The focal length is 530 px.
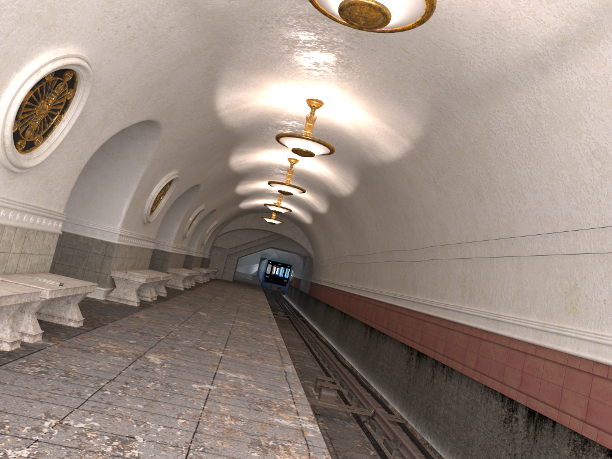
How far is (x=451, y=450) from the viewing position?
297 inches

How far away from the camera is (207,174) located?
13233 mm

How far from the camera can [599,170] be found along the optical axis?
4.78 meters

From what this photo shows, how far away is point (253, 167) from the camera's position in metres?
14.8

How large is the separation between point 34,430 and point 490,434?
18.1 ft

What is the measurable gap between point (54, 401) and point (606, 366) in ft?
14.7

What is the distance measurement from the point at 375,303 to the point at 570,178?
28.3 ft

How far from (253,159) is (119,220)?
5.27 metres

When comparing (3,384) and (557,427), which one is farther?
(557,427)

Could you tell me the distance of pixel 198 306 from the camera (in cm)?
1140

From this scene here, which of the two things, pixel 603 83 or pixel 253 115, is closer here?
pixel 603 83

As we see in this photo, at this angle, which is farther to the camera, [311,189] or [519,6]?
[311,189]

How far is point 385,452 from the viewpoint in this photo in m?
7.56

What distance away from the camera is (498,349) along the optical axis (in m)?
6.69

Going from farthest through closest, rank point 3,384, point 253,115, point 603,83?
point 253,115
point 603,83
point 3,384

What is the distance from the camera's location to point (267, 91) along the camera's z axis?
8.48m

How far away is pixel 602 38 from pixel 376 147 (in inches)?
225

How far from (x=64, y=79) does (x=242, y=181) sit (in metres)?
12.0

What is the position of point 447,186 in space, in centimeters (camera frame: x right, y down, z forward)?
(218, -66, 814)

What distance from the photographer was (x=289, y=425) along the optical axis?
4043 mm

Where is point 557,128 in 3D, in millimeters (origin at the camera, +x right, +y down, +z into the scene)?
(2426, -970, 5104)

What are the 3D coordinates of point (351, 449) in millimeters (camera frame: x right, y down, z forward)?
(663, 3184, 7684)

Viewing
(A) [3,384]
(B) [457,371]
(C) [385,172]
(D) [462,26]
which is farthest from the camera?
(C) [385,172]
